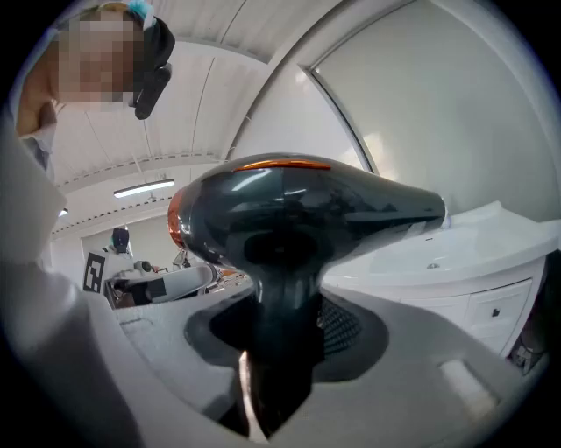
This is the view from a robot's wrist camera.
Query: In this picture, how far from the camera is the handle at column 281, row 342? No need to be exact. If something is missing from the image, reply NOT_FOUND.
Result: 73mm
